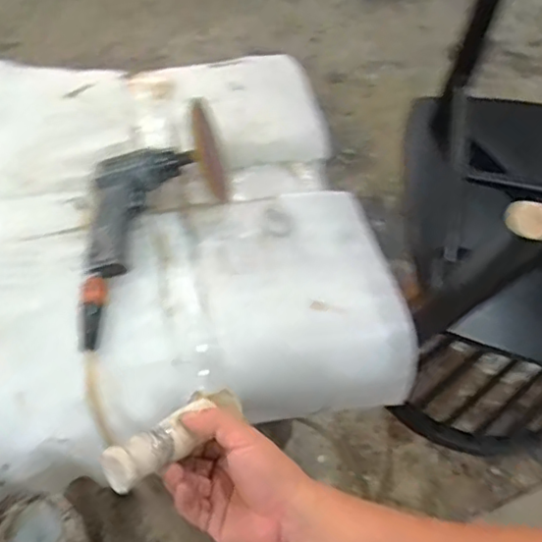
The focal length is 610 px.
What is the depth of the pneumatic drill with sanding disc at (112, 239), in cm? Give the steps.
Edge pixels: (198, 99), (82, 351)
Actual size ≈ 29.2 cm
Apparent size = sqrt((198 - 82)^2 + (351 - 99)^2) = 277 px
Distance from the camera = focal length * actual size / apparent size = 610 * 29.2 / 277 = 64.3 cm
